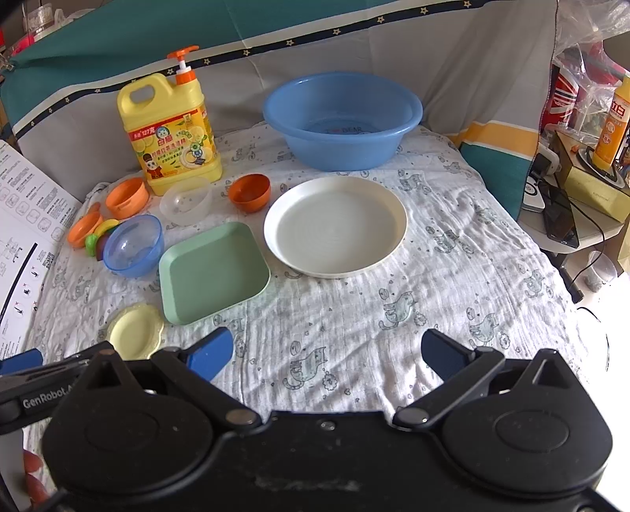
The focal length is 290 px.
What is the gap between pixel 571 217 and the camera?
428 millimetres

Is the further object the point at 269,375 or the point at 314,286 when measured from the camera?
the point at 314,286

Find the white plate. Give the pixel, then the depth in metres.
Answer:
(335, 224), 0.398 metres

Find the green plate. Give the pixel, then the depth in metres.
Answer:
[212, 272], 0.361 metres

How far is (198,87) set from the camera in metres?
0.38

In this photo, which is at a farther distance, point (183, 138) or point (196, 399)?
point (183, 138)

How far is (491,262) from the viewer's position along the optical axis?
1.100ft

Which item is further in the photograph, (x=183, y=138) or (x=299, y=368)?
(x=183, y=138)

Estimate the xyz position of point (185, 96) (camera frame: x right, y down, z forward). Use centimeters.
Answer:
(-22.0, -25.5, 36.7)

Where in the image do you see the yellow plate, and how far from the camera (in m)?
(135, 330), 0.306 m

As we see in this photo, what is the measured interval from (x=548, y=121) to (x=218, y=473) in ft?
3.02

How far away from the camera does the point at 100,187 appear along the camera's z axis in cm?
54.2

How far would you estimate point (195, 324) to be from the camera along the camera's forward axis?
312mm

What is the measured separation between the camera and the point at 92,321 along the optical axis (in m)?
0.32

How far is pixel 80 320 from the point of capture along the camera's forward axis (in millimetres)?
319

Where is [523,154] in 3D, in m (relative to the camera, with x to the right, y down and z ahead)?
(0.355, -0.191, 0.415)

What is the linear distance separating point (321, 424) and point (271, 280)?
300 millimetres

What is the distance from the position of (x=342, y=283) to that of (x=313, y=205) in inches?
5.80

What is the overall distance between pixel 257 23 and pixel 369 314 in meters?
0.54

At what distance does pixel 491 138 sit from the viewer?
18.64 inches
